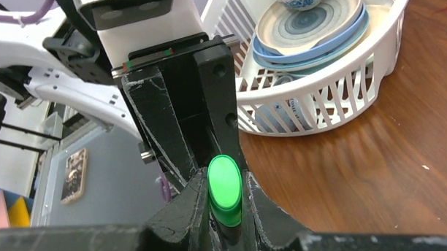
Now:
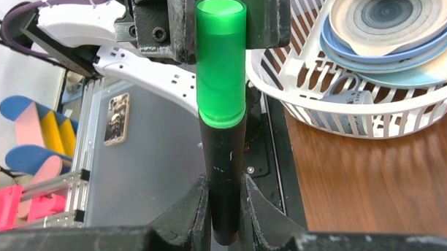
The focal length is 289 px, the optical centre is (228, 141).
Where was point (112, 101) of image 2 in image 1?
[70, 159]
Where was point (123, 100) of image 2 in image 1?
[80, 155]
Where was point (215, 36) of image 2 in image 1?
moved
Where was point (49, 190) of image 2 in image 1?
out of view
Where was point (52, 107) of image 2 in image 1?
[23, 194]
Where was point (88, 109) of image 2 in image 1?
[46, 173]
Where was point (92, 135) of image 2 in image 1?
[49, 198]
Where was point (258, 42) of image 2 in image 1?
moved
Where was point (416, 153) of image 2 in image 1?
[364, 137]
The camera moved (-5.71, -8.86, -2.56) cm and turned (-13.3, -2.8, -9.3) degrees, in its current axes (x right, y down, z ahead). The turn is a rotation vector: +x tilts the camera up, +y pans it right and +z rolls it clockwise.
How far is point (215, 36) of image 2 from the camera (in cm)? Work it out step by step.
Match in image 1: it moved, so can't triangulate
Depth by eye ≈ 7.8 cm
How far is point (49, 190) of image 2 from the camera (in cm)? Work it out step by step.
Match in image 1: out of view, so can't triangulate
Depth by eye ≈ 80.3 cm
